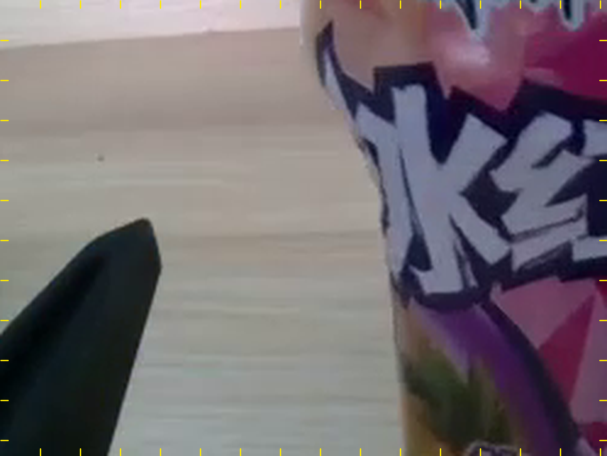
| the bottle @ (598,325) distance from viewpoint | 3 in |
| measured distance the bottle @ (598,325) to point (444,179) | 1 in |
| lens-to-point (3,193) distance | 15 in |
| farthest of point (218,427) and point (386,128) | point (218,427) |
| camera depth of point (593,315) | 3 in |
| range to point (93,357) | 4 in |
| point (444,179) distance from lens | 3 in |
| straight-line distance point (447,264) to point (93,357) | 2 in |
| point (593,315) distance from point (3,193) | 14 in |
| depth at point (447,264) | 3 in |
